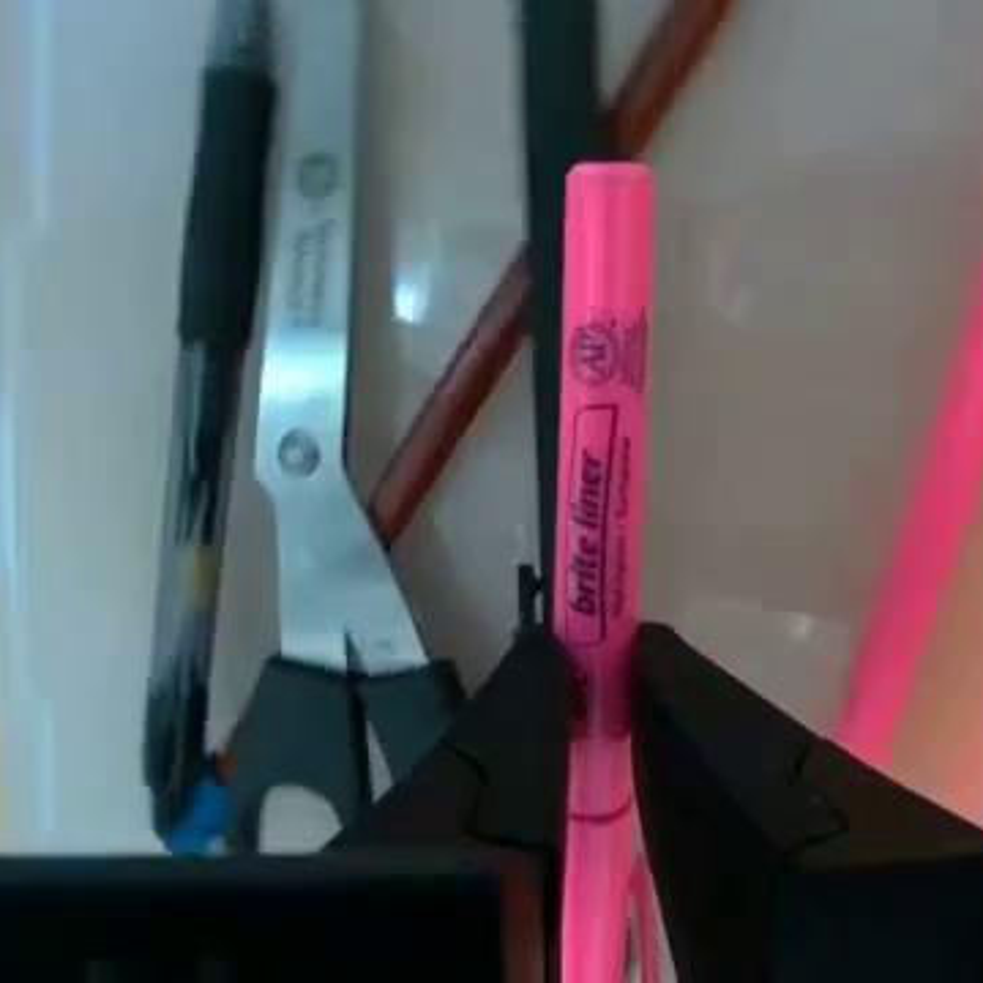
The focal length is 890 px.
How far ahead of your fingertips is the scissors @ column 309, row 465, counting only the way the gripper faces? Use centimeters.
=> 2.9 cm.
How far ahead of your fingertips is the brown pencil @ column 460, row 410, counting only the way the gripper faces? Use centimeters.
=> 2.5 cm.
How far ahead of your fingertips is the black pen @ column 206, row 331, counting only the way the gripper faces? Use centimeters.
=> 3.4 cm.
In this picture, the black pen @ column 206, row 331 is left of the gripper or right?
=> Left.
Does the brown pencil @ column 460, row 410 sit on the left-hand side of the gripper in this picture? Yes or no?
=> Yes.
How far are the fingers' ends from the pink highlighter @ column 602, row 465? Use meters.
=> 0.028 m.
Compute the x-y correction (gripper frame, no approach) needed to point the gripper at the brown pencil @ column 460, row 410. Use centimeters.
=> Left 1.7 cm, up 2.5 cm.
